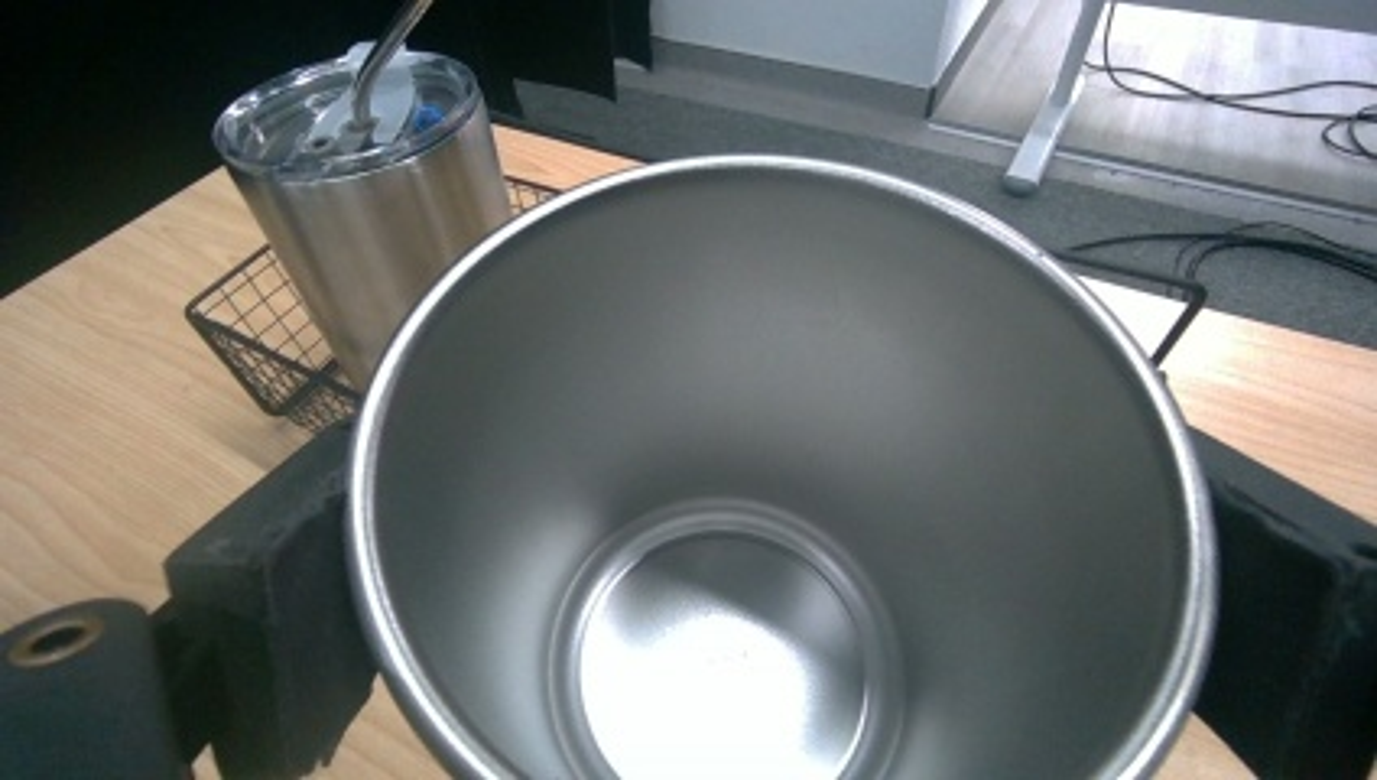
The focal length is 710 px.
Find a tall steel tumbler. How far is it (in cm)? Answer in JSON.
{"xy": [375, 196], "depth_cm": 22.3}
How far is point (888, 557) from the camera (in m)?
0.10
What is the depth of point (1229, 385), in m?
0.34
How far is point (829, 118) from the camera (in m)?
1.72
